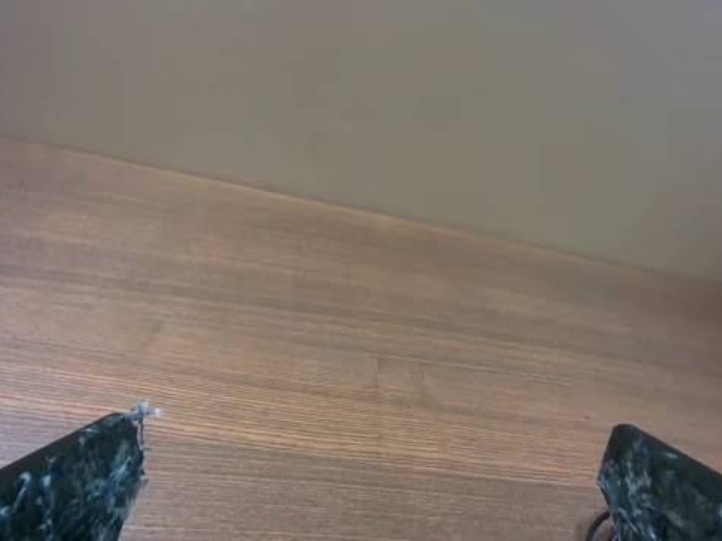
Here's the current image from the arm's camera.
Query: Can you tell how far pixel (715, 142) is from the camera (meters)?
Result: ~0.595 m
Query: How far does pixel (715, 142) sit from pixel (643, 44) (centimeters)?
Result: ~17.0 cm
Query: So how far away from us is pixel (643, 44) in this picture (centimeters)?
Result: ~53.6 cm
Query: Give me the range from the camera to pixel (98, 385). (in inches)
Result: ~12.0 in
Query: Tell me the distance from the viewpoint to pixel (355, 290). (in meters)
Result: ~0.465 m
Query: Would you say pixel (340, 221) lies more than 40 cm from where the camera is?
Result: yes
